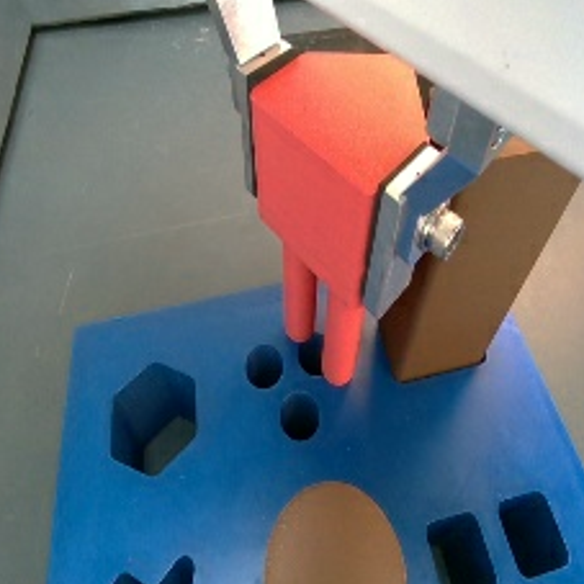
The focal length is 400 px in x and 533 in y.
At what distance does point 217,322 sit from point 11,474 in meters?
0.14

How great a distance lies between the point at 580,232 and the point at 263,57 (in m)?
0.29

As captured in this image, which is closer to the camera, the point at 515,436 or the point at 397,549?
the point at 397,549

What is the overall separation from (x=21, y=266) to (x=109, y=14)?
0.27 meters

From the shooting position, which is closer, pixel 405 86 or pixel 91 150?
pixel 405 86

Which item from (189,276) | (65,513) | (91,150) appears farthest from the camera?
(91,150)

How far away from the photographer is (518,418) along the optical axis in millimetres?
187

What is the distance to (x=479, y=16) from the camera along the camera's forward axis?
0.221 ft

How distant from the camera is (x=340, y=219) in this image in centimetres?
12.4

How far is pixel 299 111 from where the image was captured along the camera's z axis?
0.13 m

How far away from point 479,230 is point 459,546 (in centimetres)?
11.1

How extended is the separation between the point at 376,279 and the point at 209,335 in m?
0.11

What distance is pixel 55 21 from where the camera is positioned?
1.466 feet

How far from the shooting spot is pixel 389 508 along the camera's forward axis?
0.553 ft

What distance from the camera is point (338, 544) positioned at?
11.5 cm

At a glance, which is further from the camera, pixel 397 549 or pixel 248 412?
pixel 248 412

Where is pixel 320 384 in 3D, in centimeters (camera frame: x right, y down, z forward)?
(1.4, 3.4, 19.6)

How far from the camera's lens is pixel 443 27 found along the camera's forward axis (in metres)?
0.07

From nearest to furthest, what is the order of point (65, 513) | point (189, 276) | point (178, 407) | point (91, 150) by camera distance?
point (65, 513), point (178, 407), point (189, 276), point (91, 150)

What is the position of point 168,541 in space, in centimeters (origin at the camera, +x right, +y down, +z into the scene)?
(-5.1, 7.7, 16.3)

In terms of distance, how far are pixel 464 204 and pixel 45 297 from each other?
277 millimetres

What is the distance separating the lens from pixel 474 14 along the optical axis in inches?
2.67

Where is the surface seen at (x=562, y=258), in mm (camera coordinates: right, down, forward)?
(203, -19, 298)
